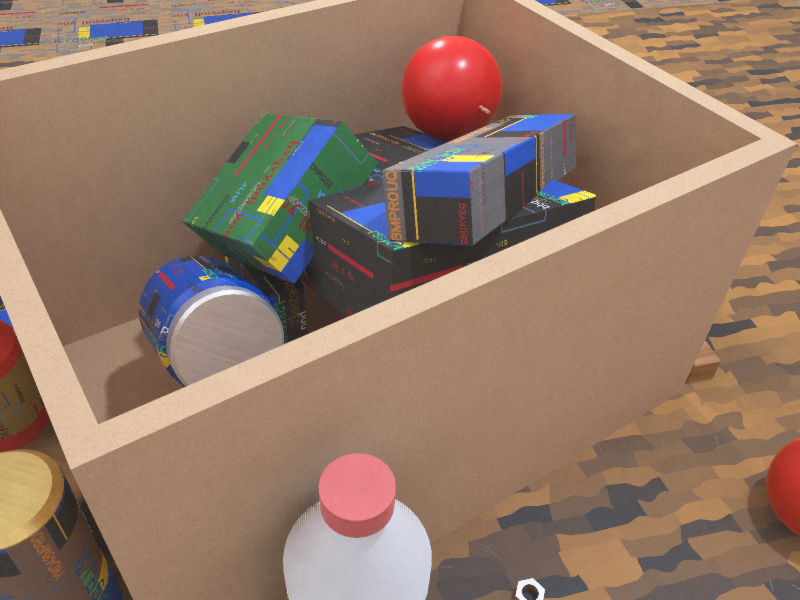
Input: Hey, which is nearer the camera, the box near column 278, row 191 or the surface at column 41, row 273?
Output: the box near column 278, row 191
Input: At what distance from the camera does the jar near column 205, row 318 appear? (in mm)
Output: around 425 millimeters
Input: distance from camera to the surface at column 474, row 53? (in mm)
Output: around 526 millimeters
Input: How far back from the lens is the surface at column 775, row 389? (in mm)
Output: around 576 millimeters
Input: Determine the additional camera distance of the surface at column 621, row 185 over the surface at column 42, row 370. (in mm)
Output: around 244 millimeters
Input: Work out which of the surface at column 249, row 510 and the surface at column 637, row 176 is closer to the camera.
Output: the surface at column 249, row 510
